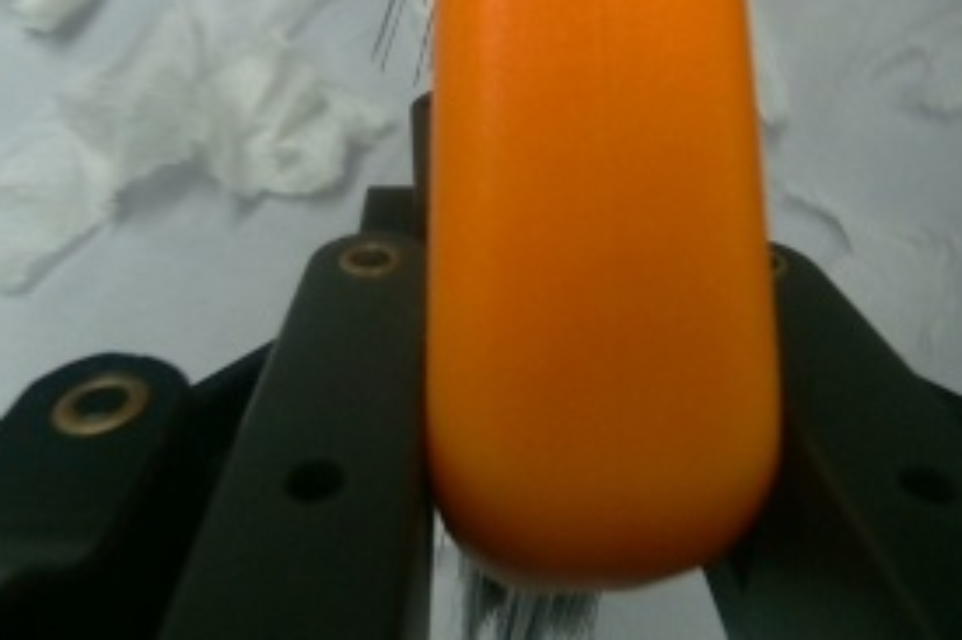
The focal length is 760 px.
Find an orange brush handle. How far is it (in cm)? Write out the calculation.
Location: (599, 285)
Endpoints: (432, 194), (760, 194)
Size in pixels = 760 - 432 = 328 px
Physical size ≈ 2.9 cm
Depth = focal length × physical size / size in pixels = 760 × 2.9 / 328 = 6.7 cm
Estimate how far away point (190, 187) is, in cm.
20.0
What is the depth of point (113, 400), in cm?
6.7
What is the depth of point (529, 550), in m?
0.061
